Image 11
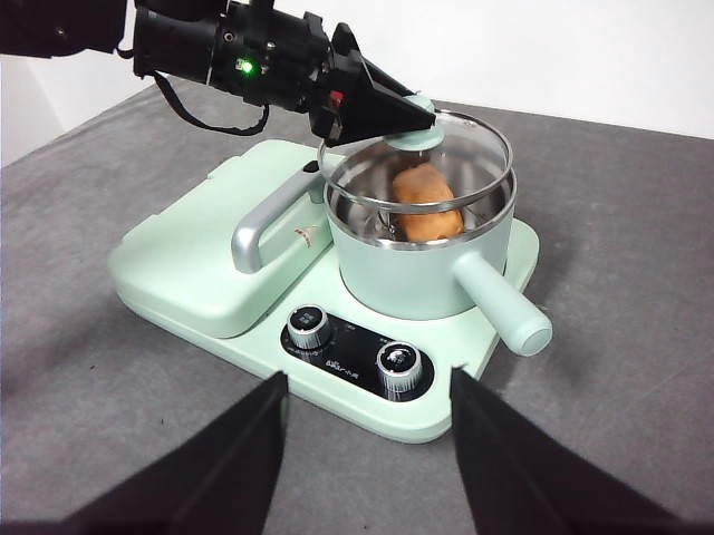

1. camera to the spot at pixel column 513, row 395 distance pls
41.3cm
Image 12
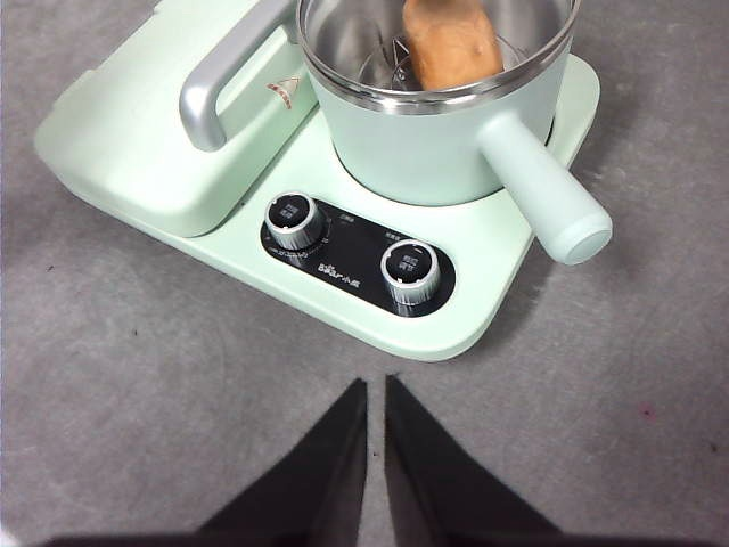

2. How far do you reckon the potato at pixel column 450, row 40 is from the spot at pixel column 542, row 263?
15.8cm
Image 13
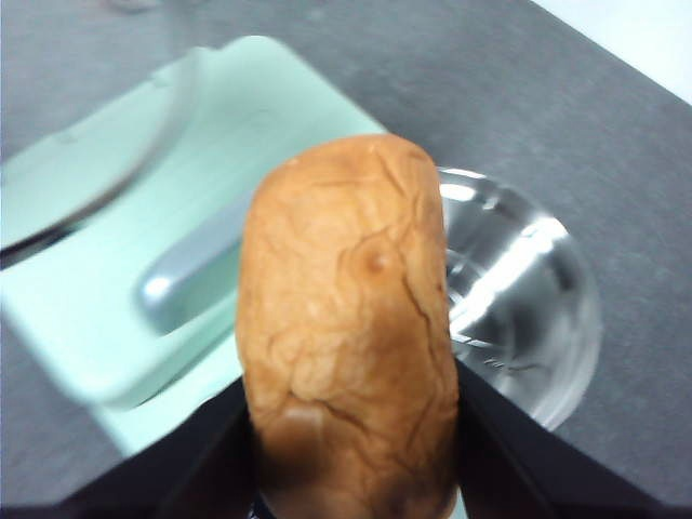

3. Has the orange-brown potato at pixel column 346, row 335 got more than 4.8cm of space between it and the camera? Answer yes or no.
yes
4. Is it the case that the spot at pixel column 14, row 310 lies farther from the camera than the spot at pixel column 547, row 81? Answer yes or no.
no
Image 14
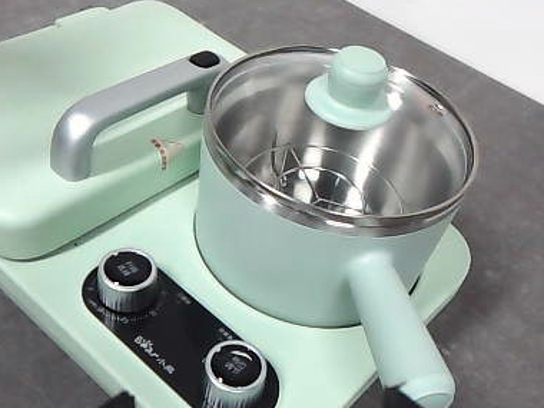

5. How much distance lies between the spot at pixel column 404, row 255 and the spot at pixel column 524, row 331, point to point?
18.2cm
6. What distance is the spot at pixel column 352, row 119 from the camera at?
34.7cm
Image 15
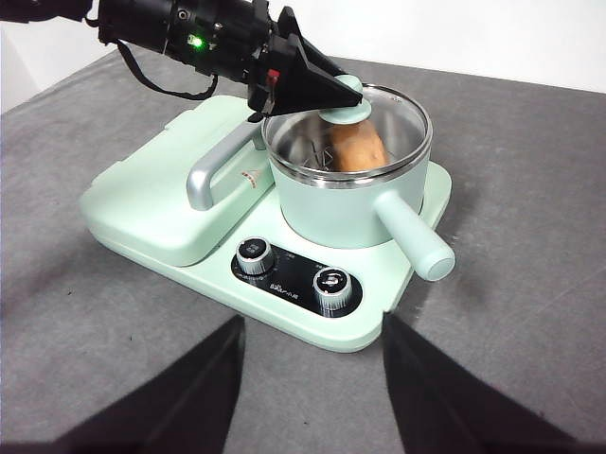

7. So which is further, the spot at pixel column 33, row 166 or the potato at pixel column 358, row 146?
the spot at pixel column 33, row 166
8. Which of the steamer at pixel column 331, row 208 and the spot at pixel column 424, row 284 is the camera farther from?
the spot at pixel column 424, row 284
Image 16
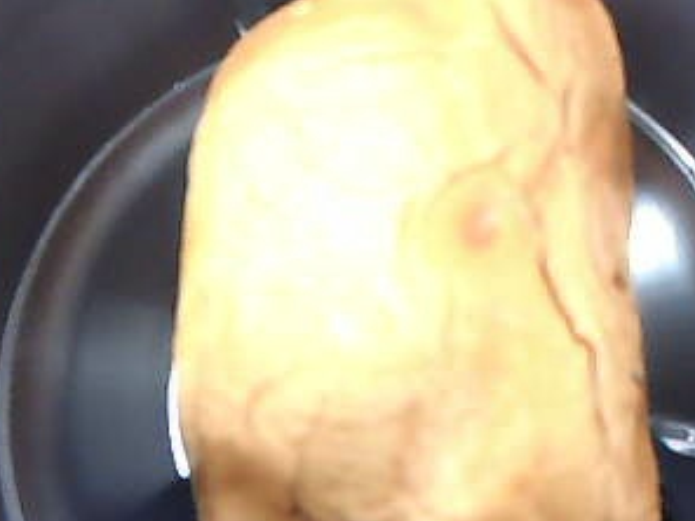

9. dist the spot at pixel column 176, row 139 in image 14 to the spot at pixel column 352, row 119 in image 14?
13.0cm
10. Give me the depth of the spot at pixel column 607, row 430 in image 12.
29.7cm
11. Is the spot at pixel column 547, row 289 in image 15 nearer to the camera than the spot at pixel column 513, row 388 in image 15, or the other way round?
the spot at pixel column 513, row 388 in image 15
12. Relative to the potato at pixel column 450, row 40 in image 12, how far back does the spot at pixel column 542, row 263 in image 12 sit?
6.9cm
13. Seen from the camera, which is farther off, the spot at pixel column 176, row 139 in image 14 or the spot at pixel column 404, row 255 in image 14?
the spot at pixel column 176, row 139 in image 14
